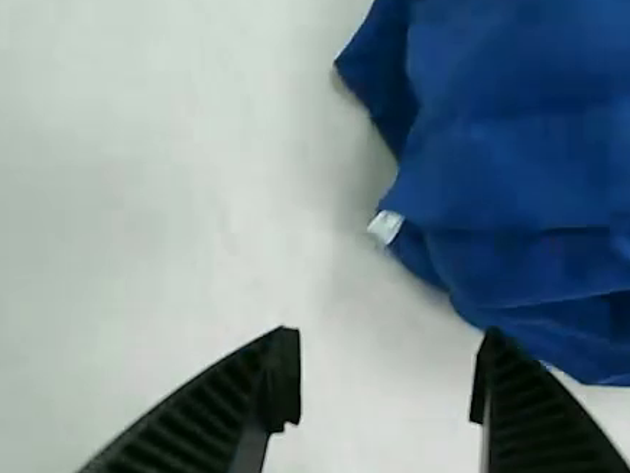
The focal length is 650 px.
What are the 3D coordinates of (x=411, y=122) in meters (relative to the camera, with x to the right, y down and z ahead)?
(0.037, -0.044, 0.251)

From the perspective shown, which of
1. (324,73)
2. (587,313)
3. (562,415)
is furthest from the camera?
(324,73)

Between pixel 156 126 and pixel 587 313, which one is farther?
pixel 156 126

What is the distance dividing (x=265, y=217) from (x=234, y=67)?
0.06 metres

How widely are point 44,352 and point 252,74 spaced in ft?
0.50

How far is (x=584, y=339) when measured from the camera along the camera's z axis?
221mm

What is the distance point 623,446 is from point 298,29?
0.678ft

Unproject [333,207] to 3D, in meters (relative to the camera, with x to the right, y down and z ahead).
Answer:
(0.007, -0.012, 0.264)

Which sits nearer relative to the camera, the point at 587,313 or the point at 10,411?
the point at 587,313

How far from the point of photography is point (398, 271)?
260 millimetres

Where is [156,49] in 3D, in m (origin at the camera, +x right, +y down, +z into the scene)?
(-0.065, -0.077, 0.275)

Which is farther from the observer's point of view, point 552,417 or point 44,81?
point 44,81

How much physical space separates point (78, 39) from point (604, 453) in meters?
0.26

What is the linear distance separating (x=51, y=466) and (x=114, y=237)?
10.8 centimetres

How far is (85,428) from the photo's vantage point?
290 mm

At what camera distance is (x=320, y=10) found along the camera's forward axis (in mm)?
262

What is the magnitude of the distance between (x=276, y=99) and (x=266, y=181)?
33 millimetres

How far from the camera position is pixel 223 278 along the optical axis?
0.900 ft

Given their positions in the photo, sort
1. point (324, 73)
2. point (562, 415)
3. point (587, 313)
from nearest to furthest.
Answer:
1. point (562, 415)
2. point (587, 313)
3. point (324, 73)

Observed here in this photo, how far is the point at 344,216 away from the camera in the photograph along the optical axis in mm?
263

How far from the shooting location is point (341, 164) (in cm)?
26.2

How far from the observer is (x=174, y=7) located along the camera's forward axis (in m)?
0.27

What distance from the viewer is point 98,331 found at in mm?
286
